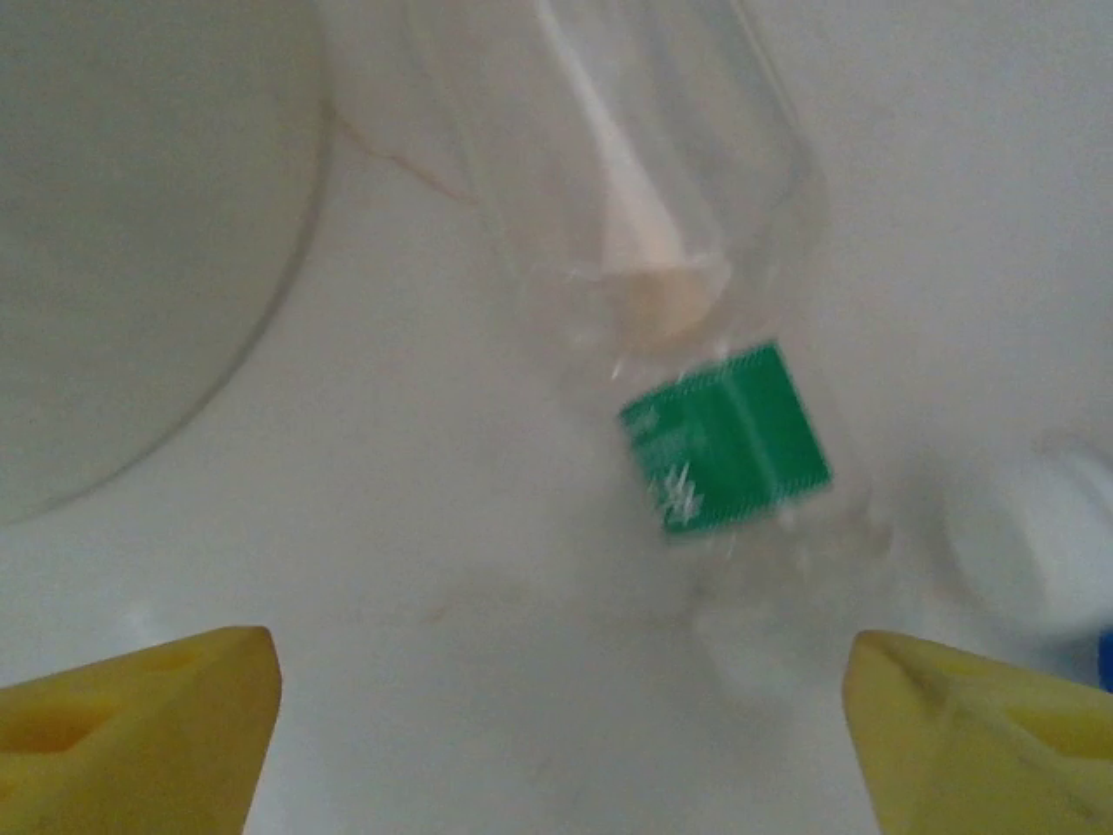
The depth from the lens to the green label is 11.7 centimetres.
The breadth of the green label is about 3.0 centimetres.
